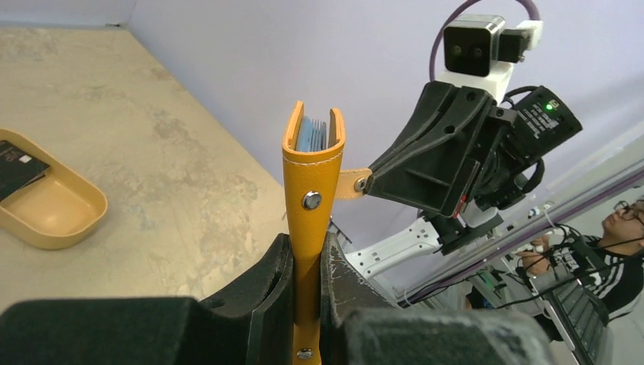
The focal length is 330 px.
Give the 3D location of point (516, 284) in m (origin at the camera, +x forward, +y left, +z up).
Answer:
(0.687, -0.401, -0.208)

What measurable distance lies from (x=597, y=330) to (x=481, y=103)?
689 millimetres

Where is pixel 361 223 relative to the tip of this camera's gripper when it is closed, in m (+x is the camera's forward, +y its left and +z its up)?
(0.726, -0.099, -0.077)

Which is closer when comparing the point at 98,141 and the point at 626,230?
the point at 98,141

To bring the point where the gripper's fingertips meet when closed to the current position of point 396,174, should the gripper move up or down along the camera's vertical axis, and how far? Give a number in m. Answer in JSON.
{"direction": "up", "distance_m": 0.033}

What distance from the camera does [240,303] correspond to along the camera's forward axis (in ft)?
0.23

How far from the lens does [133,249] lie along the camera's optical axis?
0.51 meters

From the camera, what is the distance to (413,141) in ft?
0.79

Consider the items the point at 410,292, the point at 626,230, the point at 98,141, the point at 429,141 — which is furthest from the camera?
the point at 626,230

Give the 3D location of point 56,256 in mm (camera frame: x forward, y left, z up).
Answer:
(434, 363, -95)

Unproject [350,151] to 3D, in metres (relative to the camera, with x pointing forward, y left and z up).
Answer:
(0.793, -0.057, 0.082)

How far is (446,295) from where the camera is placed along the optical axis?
3.335ft

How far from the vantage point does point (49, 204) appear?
46.2 centimetres

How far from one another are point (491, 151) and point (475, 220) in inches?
12.44

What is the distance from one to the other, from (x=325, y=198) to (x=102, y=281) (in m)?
0.48

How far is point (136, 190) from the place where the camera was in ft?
1.86

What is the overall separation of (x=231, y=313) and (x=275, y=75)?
0.78 metres

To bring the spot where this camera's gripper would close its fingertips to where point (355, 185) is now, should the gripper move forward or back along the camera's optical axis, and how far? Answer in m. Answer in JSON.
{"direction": "forward", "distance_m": 0.064}

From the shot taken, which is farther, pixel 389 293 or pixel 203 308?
pixel 389 293

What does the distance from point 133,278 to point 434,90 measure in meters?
0.48

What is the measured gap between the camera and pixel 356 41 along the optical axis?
0.69 metres

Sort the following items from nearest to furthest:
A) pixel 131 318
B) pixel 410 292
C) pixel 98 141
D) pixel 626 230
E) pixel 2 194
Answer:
pixel 131 318
pixel 2 194
pixel 98 141
pixel 410 292
pixel 626 230

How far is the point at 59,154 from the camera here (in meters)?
0.52

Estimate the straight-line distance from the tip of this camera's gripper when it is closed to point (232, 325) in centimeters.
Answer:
10.7

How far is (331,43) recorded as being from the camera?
713 millimetres

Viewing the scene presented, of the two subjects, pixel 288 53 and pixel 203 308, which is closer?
pixel 203 308

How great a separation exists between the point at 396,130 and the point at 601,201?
0.41 meters
